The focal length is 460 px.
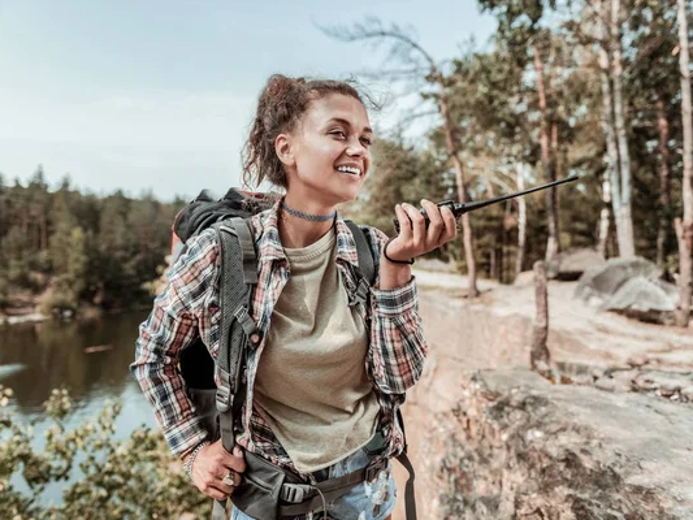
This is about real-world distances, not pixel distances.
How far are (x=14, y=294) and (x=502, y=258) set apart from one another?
146 feet

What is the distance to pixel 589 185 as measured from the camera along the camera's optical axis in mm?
22560

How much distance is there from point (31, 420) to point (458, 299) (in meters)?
15.8

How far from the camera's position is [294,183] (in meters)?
1.53

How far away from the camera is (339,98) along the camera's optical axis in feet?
4.82

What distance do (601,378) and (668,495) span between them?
296cm

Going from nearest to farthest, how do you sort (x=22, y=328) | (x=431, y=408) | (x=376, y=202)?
(x=431, y=408) < (x=376, y=202) < (x=22, y=328)

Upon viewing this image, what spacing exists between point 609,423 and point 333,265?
8.02ft

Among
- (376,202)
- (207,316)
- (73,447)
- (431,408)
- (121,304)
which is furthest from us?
(121,304)

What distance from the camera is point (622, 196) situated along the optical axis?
1159cm

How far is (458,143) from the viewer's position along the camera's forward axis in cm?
1349

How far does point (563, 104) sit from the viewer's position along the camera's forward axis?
1479 cm

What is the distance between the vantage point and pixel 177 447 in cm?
138

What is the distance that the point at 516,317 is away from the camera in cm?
971

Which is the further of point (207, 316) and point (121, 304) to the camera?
point (121, 304)

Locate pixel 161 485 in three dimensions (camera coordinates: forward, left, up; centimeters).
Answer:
(750, 305, -372)

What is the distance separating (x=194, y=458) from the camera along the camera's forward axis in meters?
1.39

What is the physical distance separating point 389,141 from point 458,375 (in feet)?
22.0

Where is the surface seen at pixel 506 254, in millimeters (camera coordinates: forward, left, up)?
(23361, -8065, 304)

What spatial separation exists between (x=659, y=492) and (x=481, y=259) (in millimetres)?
20110

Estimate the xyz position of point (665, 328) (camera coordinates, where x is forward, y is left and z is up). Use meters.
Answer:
(8.55, -5.84, -1.25)

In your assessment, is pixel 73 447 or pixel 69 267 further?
pixel 69 267

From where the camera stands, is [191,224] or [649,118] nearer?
[191,224]
